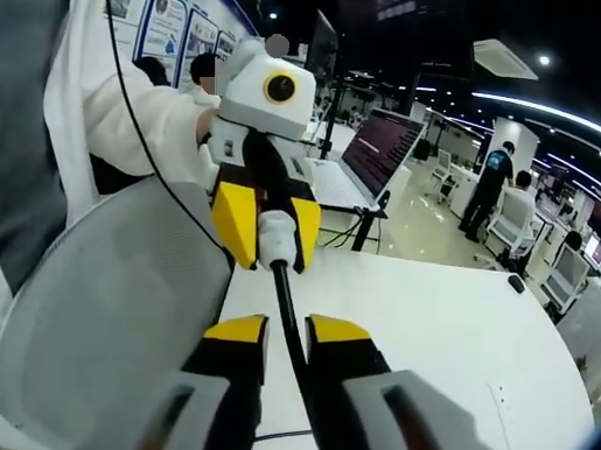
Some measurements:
**Question:** what depth is point (230, 167) at
a: 14.6 cm
b: 25.0 cm
**Answer:** a

**Question:** what depth is point (309, 282) at
a: 36.1 cm
b: 53.5 cm
c: 24.4 cm
**Answer:** b

**Question:** what depth is point (119, 255) at
a: 37.6 cm
b: 13.9 cm
c: 22.9 cm
**Answer:** c

**Question:** what depth is point (328, 29) at
a: 106.9 cm
b: 158.9 cm
**Answer:** a

**Question:** what depth is point (421, 303) at
a: 83.6 cm
b: 54.7 cm
c: 127.8 cm
**Answer:** b

**Question:** what depth is point (256, 69) at
a: 52.4 cm
b: 16.3 cm
c: 29.3 cm
**Answer:** b

